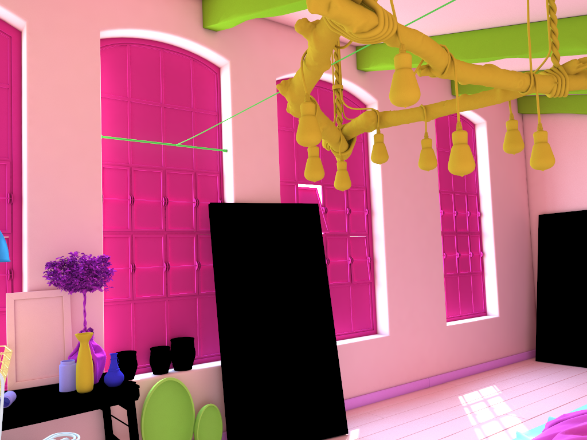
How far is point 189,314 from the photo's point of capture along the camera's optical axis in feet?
15.5

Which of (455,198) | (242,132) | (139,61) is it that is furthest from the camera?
(455,198)

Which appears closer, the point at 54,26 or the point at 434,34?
the point at 54,26

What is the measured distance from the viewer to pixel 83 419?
12.8ft

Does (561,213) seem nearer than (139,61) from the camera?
No

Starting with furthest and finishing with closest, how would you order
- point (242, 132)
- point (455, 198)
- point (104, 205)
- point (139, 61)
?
point (455, 198) > point (242, 132) > point (139, 61) > point (104, 205)

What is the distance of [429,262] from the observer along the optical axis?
652 centimetres

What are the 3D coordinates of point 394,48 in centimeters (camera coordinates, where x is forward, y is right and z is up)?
(553, 110, 192)

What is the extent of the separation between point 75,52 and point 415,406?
15.7ft

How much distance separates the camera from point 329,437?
4.62 metres

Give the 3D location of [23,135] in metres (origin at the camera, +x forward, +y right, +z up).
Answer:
(3.92, -2.09, 0.70)

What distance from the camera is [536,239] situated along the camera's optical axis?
315 inches

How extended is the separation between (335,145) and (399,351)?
3.75 meters

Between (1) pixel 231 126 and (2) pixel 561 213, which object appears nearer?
(1) pixel 231 126

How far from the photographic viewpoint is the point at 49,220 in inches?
152

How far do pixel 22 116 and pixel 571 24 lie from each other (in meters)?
4.38

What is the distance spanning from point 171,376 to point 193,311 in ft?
2.12

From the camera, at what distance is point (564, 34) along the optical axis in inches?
161

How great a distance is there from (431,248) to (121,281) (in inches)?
155

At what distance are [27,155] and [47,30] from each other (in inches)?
39.8

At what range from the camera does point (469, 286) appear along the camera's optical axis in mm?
7368

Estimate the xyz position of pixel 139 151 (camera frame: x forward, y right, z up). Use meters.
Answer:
(4.55, -1.38, 0.67)

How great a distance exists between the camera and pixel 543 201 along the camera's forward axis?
793 cm
